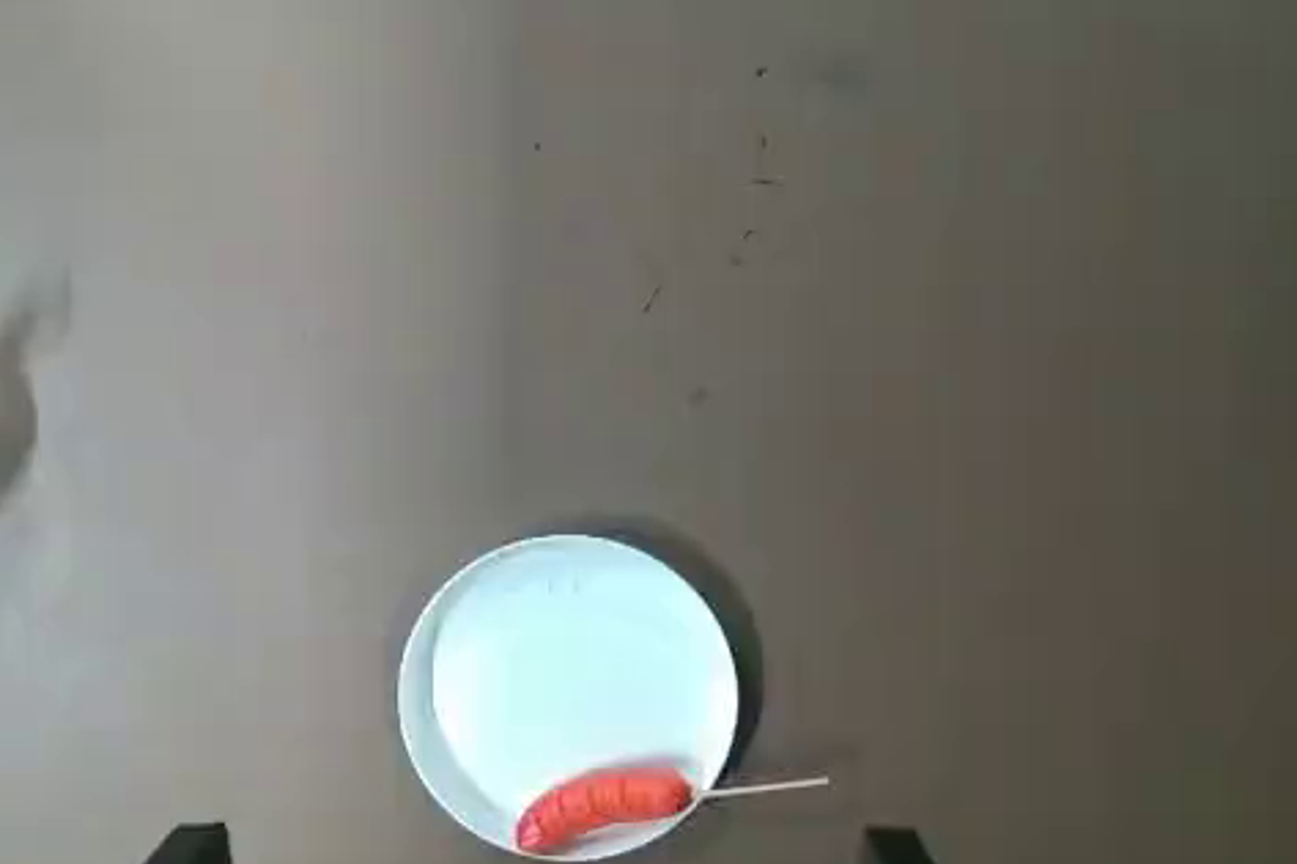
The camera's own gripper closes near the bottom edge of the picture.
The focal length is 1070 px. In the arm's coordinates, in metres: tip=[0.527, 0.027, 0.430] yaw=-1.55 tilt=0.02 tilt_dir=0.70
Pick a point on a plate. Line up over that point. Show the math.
Plate: at (563, 659)
Spot straight below the gripper: (607, 484)
Offset right in the image ≈ -0.024 m
Offset up in the image ≈ -0.096 m
Image right, in the arm's axes = (cos(yaw), sin(yaw)) = (cos(-1.55), sin(-1.55)) = (0.021, -1.000)
Image up, in the arm's axes = (-sin(yaw), cos(yaw)) = (1.000, 0.021)
Move = offset right * image right + offset up * image up = -0.024 * (0.021, -1.000) + (-0.096) * (1.000, 0.021) = (-0.097, 0.022) m
Target = tip + move = (0.527, 0.027) + (-0.097, 0.022) = (0.430, 0.049) m
Length of the move = sqrt((-0.097)^2 + 0.022^2) = 0.099 m
Lined up to begin with (within 0.02 m)? 0.099 >= 0.02, so no
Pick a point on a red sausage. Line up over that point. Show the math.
Red sausage: at (618, 796)
Spot straight below the gripper: (607, 484)
Offset right in the image ≈ 0.006 m
Offset up in the image ≈ -0.165 m
Image right, in the arm's axes = (cos(yaw), sin(yaw)) = (cos(-1.55), sin(-1.55)) = (0.021, -1.000)
Image up, in the arm's axes = (-sin(yaw), cos(yaw)) = (1.000, 0.021)
Move = offset right * image right + offset up * image up = 0.006 * (0.021, -1.000) + (-0.165) * (1.000, 0.021) = (-0.165, -0.009) m
Target = tip + move = (0.527, 0.027) + (-0.165, -0.009) = (0.362, 0.018) m
Length of the move = sqrt((-0.165)^2 + (-0.009)^2) = 0.165 m
Lined up to begin with (within 0.02 m)? 0.165 >= 0.02, so no
